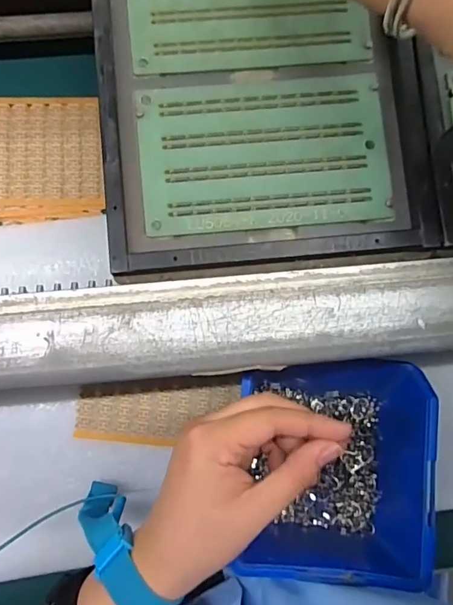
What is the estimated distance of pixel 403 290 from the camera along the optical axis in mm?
263

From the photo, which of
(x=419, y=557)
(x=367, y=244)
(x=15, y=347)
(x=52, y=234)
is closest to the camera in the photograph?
(x=15, y=347)

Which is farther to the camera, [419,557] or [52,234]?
[52,234]

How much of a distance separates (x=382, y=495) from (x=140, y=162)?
27.3 centimetres

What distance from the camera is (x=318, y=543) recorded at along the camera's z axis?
333 millimetres

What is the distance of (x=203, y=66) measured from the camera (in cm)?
27.7

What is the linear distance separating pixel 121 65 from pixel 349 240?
163 mm

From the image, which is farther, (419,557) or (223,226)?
(419,557)

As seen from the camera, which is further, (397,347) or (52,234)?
(52,234)

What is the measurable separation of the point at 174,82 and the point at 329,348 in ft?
0.570

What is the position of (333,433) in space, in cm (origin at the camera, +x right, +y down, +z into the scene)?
(5.4, 6.6, 24.8)

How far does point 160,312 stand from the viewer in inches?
9.79

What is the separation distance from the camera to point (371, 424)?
35.5cm

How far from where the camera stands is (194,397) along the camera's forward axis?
0.349m

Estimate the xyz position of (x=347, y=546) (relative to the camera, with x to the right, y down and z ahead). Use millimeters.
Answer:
(81, 165, 329)

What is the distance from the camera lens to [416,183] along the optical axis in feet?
0.902

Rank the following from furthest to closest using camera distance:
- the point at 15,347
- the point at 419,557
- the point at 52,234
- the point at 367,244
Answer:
1. the point at 52,234
2. the point at 419,557
3. the point at 367,244
4. the point at 15,347

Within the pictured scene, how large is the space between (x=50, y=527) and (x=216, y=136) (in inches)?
11.42

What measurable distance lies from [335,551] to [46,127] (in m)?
0.374

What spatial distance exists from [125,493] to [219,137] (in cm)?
24.8

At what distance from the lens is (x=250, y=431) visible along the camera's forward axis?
24.0cm

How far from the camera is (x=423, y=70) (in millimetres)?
280

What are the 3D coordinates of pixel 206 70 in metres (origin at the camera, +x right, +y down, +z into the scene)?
(-0.012, -0.134, 0.277)
